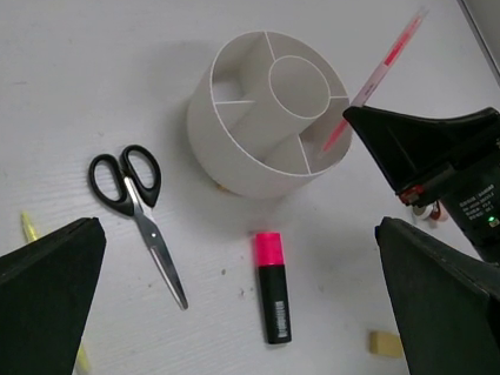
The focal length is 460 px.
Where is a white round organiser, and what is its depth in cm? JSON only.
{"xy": [270, 102], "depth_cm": 38.5}
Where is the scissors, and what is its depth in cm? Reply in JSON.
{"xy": [135, 199], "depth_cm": 41.6}
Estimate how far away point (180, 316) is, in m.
0.40
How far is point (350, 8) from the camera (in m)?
0.65
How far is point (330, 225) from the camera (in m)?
0.51
